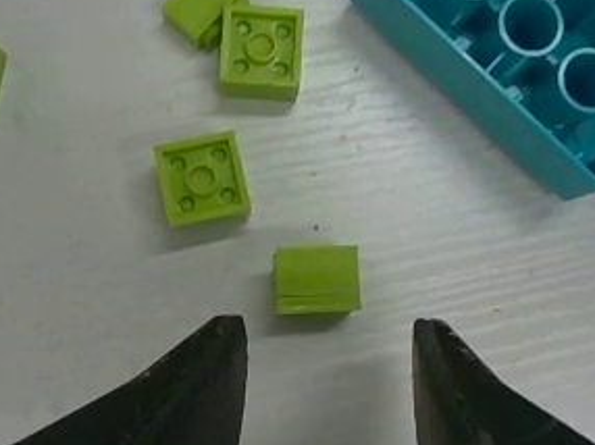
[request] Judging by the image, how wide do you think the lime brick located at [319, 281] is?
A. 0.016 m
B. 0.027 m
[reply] A
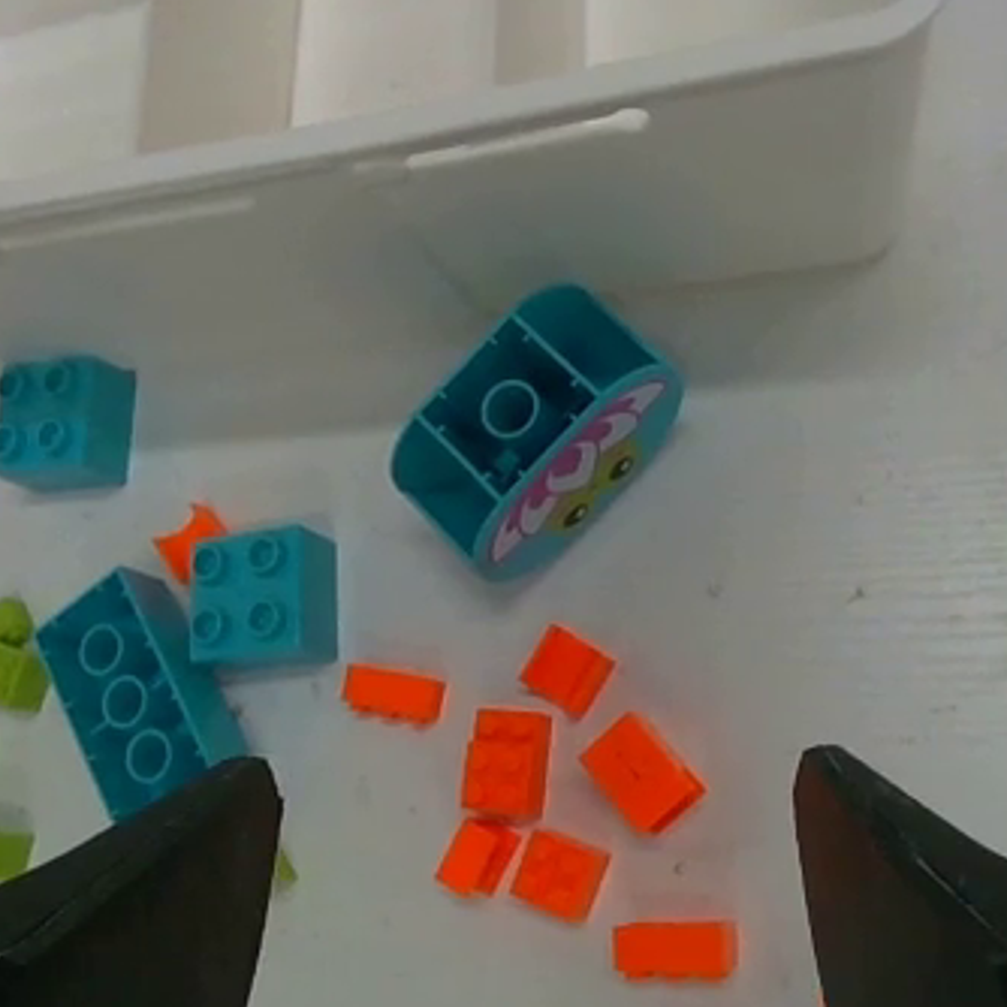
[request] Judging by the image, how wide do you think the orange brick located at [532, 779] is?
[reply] 0.019 m
